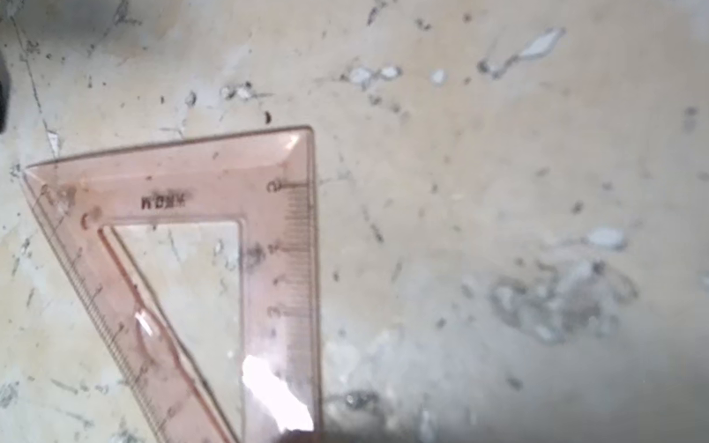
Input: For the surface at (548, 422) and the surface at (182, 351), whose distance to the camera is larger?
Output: The surface at (182, 351)
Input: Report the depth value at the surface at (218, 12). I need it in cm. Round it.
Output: 10 cm
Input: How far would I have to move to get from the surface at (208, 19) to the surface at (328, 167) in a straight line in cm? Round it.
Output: 4 cm
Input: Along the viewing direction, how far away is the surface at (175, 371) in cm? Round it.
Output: 11 cm
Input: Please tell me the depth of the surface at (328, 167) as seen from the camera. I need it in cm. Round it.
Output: 9 cm
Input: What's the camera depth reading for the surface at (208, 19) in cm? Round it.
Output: 11 cm
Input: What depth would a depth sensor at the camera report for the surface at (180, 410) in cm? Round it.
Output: 11 cm
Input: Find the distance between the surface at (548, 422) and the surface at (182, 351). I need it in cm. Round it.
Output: 6 cm
